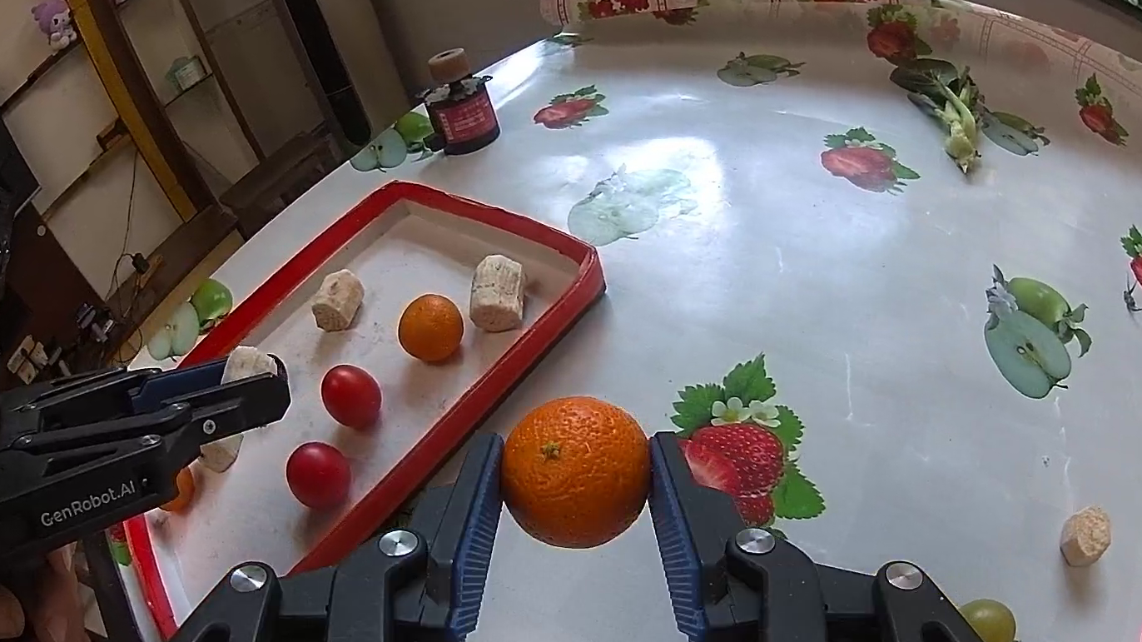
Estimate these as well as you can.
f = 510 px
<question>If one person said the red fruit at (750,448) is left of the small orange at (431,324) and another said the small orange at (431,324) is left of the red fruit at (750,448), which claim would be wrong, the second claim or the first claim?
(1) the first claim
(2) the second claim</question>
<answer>(1)</answer>
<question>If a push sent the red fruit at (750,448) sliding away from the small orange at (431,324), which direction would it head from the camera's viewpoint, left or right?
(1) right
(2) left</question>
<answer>(1)</answer>
